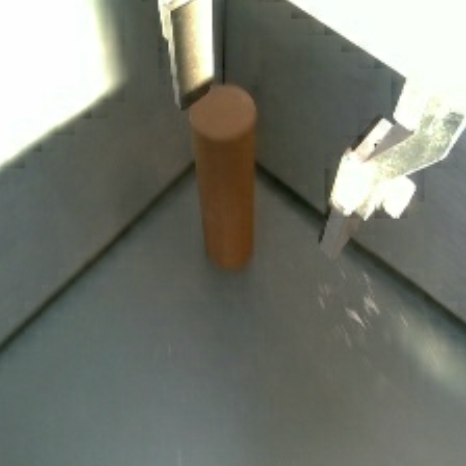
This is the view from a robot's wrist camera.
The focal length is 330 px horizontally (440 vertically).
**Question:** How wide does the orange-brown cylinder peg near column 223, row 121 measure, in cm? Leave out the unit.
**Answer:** 3.4

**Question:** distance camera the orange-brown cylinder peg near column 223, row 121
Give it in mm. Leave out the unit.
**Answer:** 190

